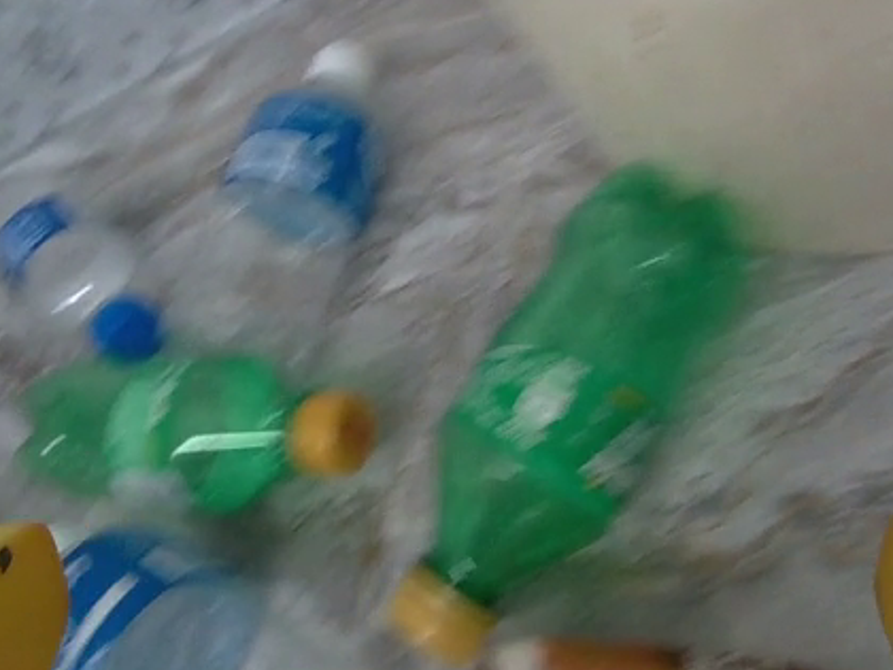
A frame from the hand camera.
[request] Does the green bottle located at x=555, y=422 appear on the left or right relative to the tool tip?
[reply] Right.
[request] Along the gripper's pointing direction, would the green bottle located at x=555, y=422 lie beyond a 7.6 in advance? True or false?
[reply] False.
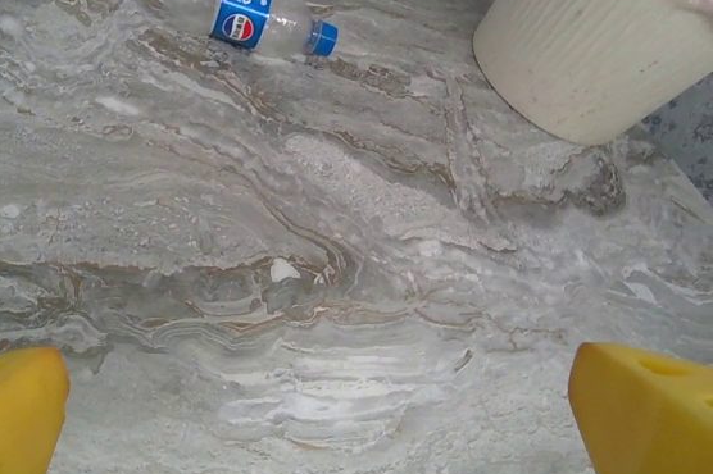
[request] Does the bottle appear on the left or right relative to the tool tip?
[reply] Left.
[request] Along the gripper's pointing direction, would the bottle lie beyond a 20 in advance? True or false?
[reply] False.
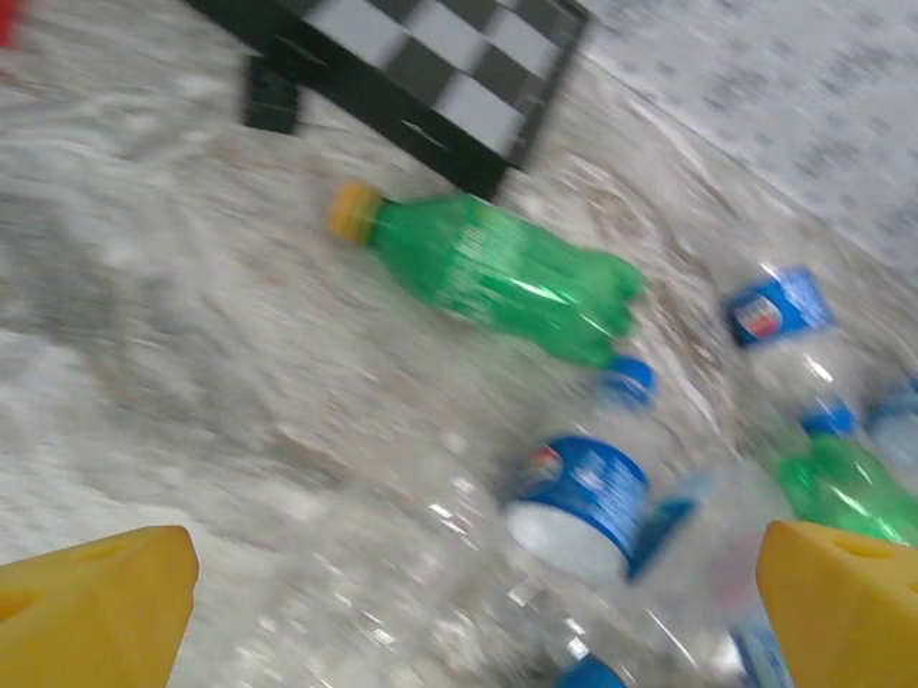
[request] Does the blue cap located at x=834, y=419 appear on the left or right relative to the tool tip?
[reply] Right.
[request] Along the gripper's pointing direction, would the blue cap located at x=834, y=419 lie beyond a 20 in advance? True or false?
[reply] False.
